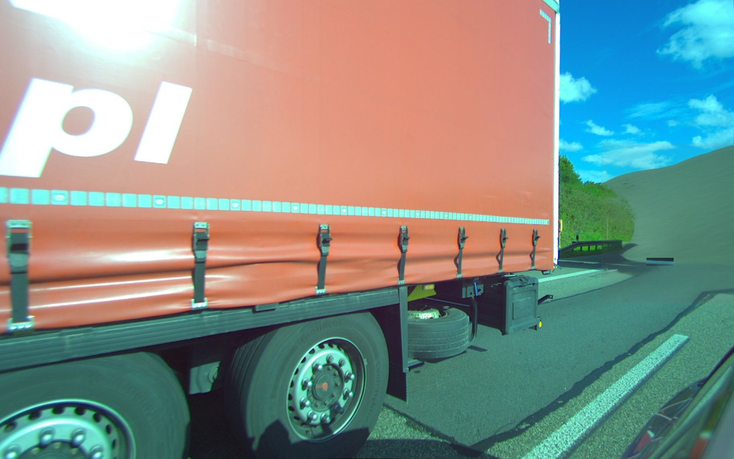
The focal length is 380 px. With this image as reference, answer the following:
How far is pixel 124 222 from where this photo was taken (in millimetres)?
1869

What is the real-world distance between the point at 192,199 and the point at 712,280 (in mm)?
14322

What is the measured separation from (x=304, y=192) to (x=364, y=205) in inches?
26.3

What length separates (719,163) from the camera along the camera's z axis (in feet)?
43.4

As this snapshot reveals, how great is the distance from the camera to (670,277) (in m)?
11.5

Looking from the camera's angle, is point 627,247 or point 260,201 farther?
point 627,247

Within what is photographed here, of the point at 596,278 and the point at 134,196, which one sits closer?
the point at 134,196

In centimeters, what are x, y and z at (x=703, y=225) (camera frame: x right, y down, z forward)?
(1088, 1, 1208)

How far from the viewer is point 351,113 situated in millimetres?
2225

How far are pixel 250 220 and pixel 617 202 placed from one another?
619 inches

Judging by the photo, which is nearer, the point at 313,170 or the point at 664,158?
the point at 313,170

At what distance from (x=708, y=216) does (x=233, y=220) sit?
15.3 meters

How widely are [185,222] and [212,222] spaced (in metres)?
0.14

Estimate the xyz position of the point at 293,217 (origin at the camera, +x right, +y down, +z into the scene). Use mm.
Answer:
(-418, -47, 2321)

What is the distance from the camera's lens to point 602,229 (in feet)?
122

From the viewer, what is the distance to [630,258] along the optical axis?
534 inches

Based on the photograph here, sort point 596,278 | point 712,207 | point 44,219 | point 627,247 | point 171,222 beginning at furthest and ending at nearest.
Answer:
point 627,247 → point 712,207 → point 596,278 → point 171,222 → point 44,219

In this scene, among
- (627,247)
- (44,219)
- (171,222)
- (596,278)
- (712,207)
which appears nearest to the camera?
(44,219)

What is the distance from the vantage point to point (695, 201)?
12.3 meters

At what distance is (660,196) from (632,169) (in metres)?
1.87

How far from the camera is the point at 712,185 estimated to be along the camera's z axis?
476 inches

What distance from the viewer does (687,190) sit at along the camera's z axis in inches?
548

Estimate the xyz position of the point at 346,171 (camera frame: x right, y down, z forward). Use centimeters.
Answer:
(-9, -30, 223)
